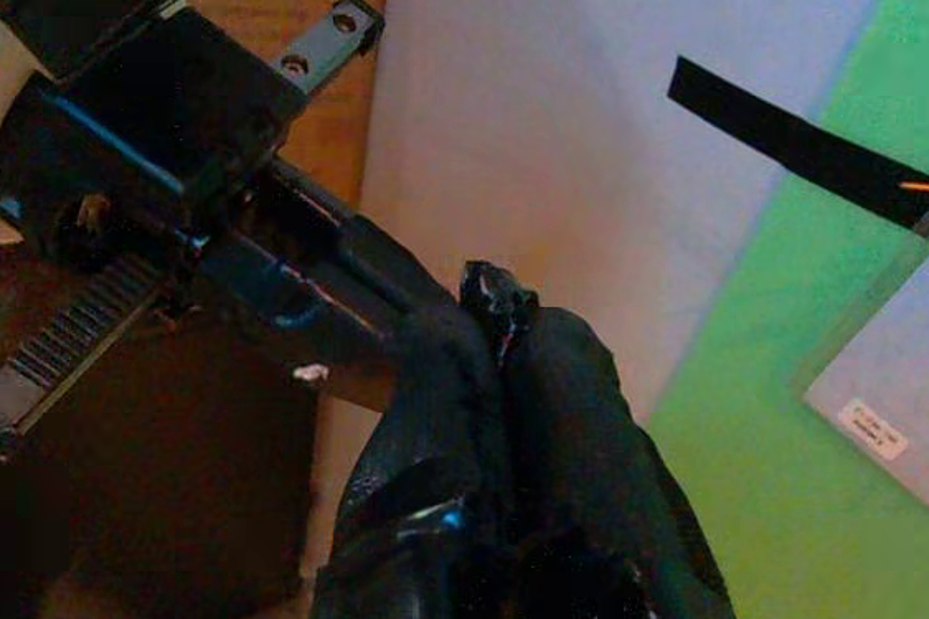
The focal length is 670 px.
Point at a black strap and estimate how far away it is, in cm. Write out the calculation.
Pixel: (840, 165)
Endpoints: (789, 169), (810, 124)
Size in the image = √((810 − 789)² + (169 − 124)²) = 50 px
Actual size ≈ 1.8 cm
Depth = focal length × actual size / size in the image = 670 × 1.8 / 50 = 24.1 cm
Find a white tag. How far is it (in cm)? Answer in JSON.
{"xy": [858, 416], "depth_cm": 23.9}
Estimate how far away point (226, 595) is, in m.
0.80
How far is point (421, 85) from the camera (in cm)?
46.9
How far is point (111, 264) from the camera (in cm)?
12.9
